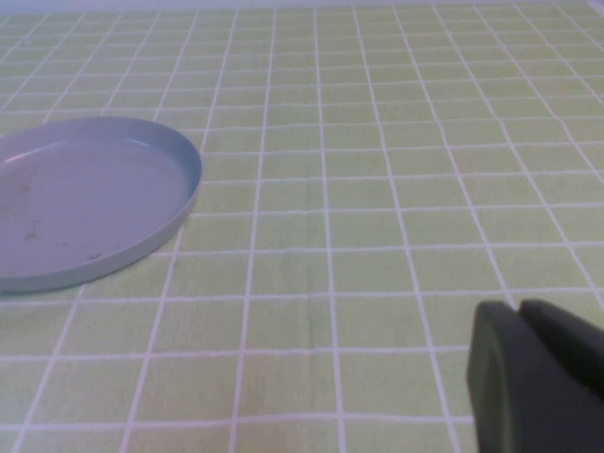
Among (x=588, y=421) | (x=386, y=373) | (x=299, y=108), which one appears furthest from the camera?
(x=299, y=108)

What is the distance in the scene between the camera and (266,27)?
2.332ft

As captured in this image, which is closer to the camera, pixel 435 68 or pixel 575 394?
pixel 575 394

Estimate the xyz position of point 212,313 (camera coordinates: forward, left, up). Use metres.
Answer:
(0.341, 0.052, -0.045)

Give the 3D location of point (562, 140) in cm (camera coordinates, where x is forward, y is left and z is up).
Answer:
(48.4, -22.0, 8.3)

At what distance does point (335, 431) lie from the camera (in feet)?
0.91

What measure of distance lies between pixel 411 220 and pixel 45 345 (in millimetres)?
247

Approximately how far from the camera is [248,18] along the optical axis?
2.425 ft

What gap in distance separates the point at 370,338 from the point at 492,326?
0.22 m

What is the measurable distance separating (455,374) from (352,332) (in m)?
0.06

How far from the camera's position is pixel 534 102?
53.8cm

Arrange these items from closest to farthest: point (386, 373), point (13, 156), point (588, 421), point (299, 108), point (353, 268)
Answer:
point (588, 421)
point (386, 373)
point (353, 268)
point (13, 156)
point (299, 108)

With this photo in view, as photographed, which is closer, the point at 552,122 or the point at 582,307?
the point at 582,307

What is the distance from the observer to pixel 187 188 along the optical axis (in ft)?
1.45

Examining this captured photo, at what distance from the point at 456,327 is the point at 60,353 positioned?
0.22 m

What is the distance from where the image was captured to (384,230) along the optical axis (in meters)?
0.40

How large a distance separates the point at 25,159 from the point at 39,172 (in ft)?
0.08

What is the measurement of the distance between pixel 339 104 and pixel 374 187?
142 mm

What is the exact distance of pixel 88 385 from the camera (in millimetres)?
304

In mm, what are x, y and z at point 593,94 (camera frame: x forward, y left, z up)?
(547, -278, 137)

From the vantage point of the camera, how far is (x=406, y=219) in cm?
40.6

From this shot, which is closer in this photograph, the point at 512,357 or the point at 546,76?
the point at 512,357

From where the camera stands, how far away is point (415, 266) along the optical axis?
0.37 m
